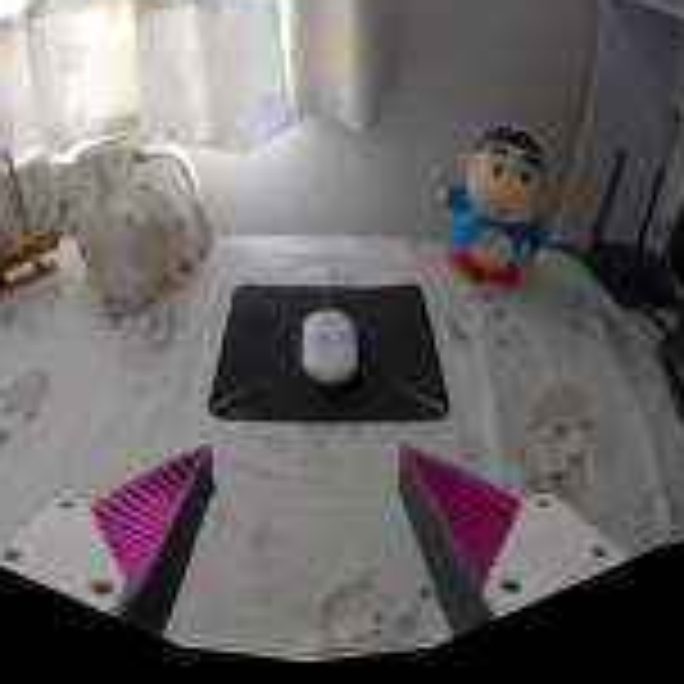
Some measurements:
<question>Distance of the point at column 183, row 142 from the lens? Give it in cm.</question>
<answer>The camera is 61.1 cm from the point at column 183, row 142.</answer>
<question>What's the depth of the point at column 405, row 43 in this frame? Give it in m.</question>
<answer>It's about 0.550 m away.</answer>
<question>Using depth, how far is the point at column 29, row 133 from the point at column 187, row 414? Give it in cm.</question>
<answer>Just about 74.9 cm.</answer>
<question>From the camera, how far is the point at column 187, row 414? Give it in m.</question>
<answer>0.383 m.</answer>
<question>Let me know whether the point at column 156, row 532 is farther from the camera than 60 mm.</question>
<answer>yes</answer>
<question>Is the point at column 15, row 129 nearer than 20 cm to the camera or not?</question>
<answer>no</answer>
